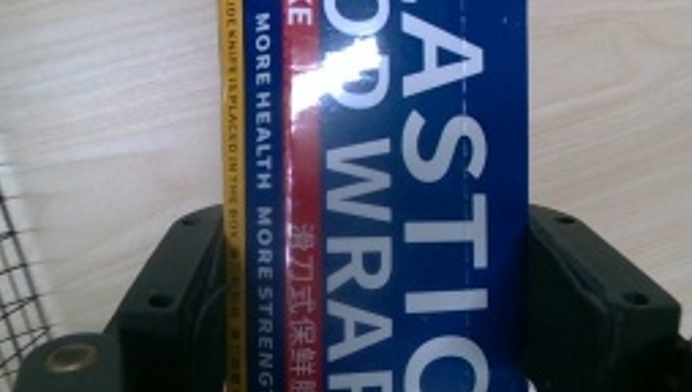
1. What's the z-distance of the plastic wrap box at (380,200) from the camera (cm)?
9 cm
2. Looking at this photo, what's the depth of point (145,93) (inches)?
9 in
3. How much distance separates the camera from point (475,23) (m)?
0.09 m
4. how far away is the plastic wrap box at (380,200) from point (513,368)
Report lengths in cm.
3 cm
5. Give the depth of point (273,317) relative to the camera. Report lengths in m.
0.08 m
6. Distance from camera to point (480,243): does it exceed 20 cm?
no
